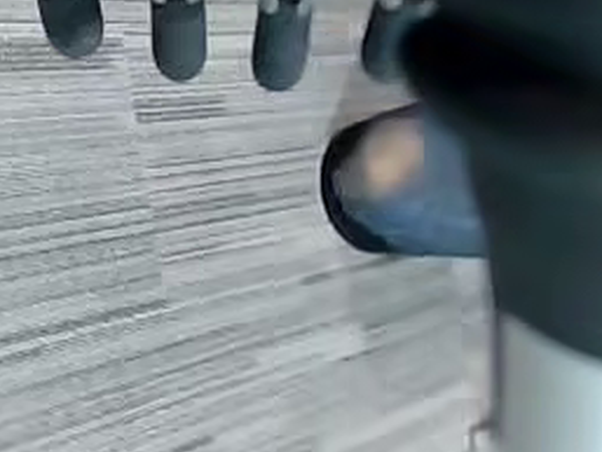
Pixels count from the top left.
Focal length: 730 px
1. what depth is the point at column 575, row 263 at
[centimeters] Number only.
6.6
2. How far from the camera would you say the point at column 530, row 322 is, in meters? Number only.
0.072
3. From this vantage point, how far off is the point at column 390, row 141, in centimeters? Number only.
75.5
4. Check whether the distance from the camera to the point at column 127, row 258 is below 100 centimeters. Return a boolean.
true
